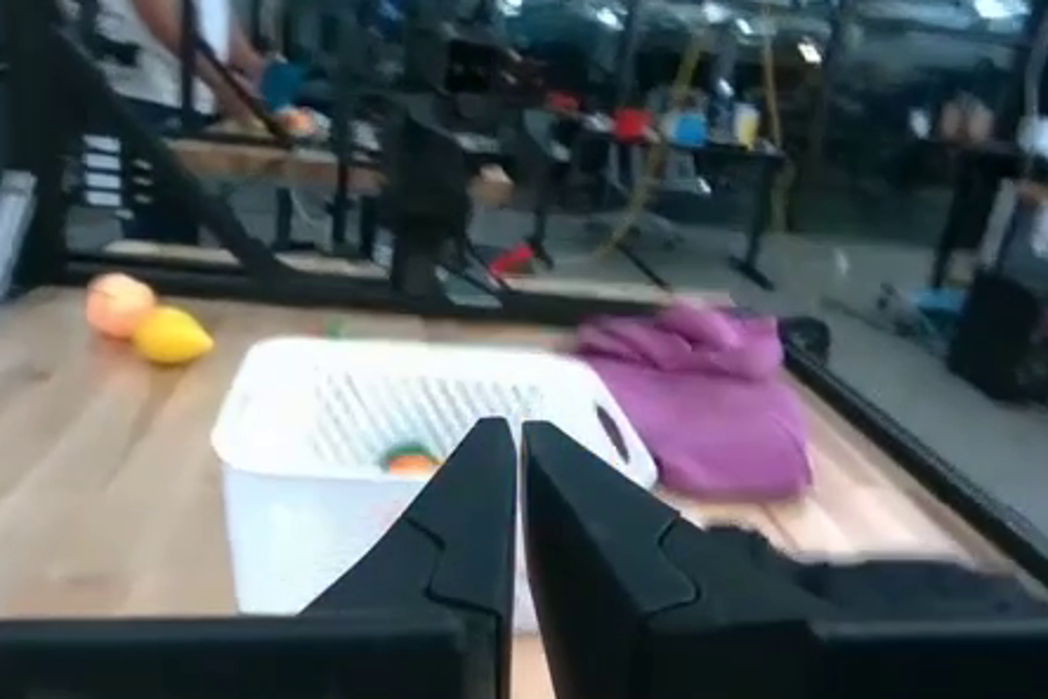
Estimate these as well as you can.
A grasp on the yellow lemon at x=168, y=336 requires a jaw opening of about 49 millimeters.
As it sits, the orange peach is 44 millimeters tall.
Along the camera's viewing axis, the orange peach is 619 millimeters out.
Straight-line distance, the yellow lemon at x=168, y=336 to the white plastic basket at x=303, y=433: 194 millimeters.
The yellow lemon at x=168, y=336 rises 36 millimeters from the work surface.
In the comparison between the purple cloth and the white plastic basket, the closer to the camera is the white plastic basket.
